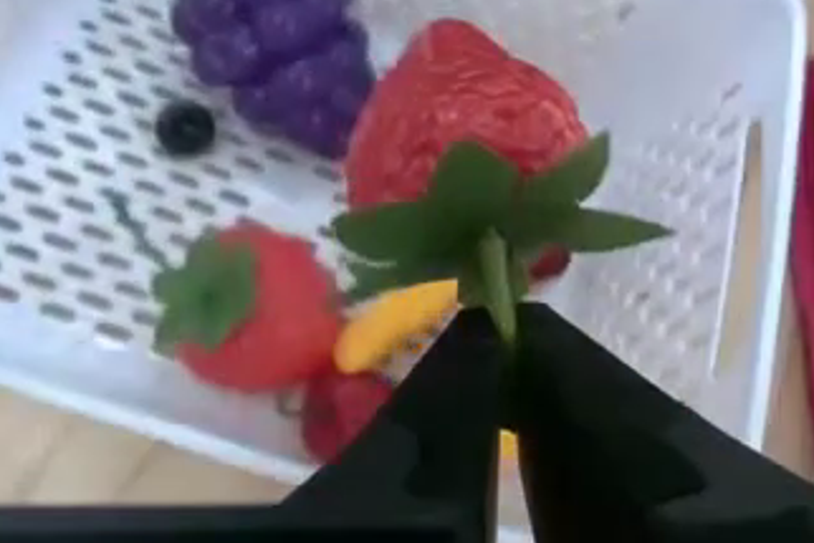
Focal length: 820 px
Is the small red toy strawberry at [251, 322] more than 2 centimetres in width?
yes
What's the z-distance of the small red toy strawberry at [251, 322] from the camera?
around 18 centimetres
